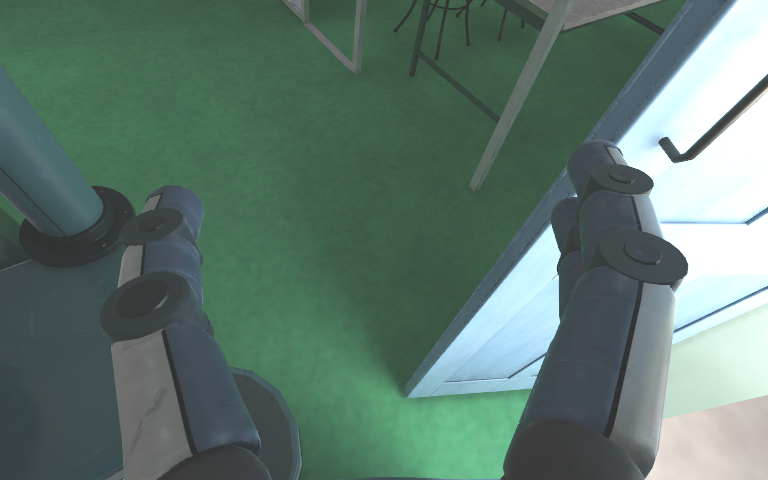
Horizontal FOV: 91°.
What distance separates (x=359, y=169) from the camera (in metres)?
2.02

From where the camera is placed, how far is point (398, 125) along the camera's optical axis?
226.3cm

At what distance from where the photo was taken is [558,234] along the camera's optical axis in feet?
0.37

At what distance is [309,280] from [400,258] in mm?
421

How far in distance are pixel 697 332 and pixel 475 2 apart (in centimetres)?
332.5

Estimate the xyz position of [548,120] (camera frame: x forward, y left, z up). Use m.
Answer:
(2.496, -1.088, 0.790)

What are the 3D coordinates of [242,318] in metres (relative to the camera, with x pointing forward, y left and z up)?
(1.478, 0.554, -0.307)

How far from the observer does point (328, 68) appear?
8.187ft

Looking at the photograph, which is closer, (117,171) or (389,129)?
(117,171)

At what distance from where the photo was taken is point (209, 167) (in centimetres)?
188.5

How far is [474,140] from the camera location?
7.475 ft

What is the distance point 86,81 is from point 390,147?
1.74 metres

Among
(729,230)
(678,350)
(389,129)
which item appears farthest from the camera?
(389,129)

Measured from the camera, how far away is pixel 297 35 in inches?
105.11

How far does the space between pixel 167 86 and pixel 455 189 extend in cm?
175.5

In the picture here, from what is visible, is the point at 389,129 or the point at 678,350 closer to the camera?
the point at 678,350

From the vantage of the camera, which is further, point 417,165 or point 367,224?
point 417,165

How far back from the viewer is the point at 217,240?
1.66m

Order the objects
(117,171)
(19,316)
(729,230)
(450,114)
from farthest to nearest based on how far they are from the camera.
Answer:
(450,114)
(117,171)
(729,230)
(19,316)

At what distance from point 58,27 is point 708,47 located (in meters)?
3.29

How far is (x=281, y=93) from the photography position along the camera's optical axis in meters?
2.29

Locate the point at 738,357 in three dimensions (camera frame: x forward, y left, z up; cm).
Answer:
(100.6, -94.5, -31.3)

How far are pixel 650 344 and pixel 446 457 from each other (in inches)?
57.30
